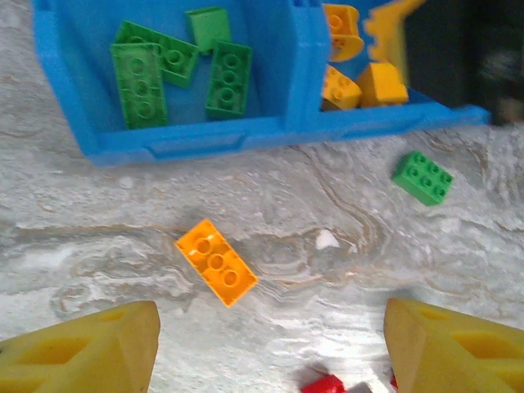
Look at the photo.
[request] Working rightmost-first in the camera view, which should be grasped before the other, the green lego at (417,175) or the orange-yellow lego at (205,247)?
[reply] The green lego
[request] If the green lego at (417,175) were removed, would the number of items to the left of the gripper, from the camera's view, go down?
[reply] No
